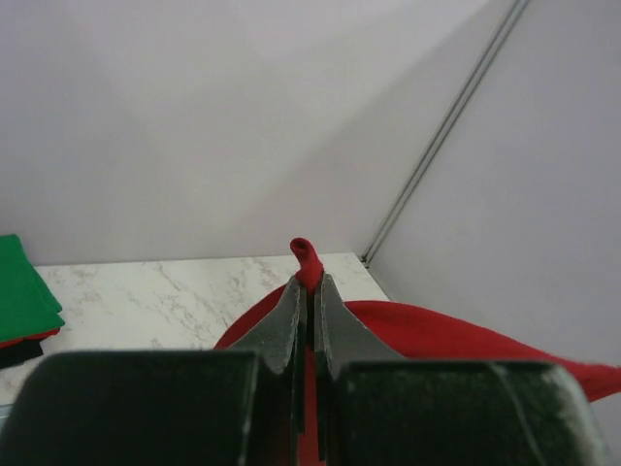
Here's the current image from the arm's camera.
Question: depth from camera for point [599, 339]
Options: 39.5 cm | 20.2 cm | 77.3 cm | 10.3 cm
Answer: 77.3 cm

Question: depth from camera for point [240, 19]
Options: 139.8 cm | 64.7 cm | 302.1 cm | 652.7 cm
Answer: 64.7 cm

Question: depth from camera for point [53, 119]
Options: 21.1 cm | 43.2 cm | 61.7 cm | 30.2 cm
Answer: 61.7 cm

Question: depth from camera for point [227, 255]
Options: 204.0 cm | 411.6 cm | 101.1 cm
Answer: 101.1 cm

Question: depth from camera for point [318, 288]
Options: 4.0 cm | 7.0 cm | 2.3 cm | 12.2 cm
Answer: 12.2 cm

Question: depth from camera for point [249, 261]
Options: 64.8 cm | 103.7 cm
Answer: 103.7 cm

